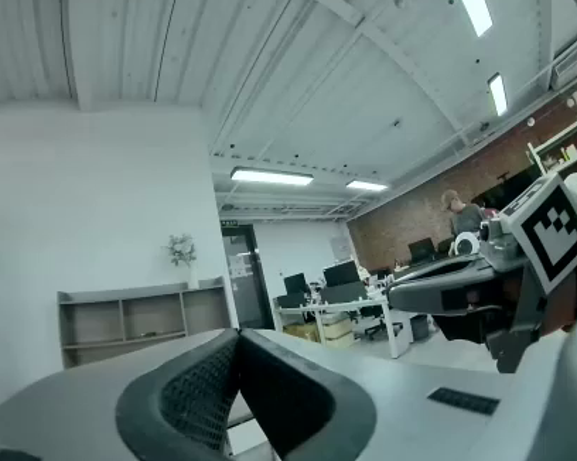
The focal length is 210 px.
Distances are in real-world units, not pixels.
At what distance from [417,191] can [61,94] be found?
6.232 meters

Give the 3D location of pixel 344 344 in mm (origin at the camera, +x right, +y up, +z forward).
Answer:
(954, -1809, 3280)

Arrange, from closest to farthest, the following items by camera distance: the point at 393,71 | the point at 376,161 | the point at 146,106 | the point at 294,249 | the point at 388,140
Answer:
the point at 146,106 < the point at 393,71 < the point at 388,140 < the point at 376,161 < the point at 294,249

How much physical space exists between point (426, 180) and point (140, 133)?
5.432m

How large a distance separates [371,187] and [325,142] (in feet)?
5.652

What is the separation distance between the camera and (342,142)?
9.926 feet

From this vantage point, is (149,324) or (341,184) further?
(341,184)

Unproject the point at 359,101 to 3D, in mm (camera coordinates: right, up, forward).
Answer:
(885, 1479, 2300)

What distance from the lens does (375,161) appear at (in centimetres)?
385.8

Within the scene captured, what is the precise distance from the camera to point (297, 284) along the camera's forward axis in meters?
3.822

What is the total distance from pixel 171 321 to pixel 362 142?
3.326m

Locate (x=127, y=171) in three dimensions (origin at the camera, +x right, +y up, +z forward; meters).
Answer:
(-1.114, 0.428, 1.201)

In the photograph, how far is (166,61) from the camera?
3.948ft

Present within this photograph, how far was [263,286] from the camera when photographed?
13.265 feet

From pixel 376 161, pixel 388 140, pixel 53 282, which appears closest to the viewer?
pixel 53 282

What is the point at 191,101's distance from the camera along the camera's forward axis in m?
1.651

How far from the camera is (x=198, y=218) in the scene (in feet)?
4.633

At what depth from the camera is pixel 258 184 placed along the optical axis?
3.357m

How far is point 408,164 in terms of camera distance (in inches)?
170.69

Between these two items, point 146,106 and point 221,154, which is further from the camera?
point 221,154

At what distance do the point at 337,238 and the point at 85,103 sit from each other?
17.919ft

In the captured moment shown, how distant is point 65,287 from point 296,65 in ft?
8.077

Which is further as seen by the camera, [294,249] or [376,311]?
[294,249]
